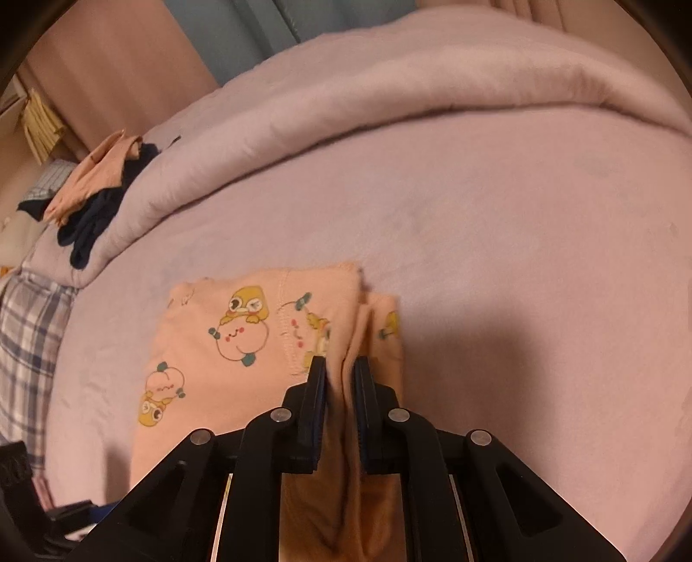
farther target (the surface at (391, 102), the surface at (247, 400)): the surface at (391, 102)
spatial distance the surface at (225, 129) to the surface at (134, 330): 271 mm
the surface at (134, 330) depth value: 245 mm
depth order the surface at (522, 166) vs the surface at (225, 129) - farther: the surface at (225, 129)
the surface at (415, 75) ↔ the surface at (247, 400) distance: 311 mm
distance from camera to the surface at (415, 75): 192 mm
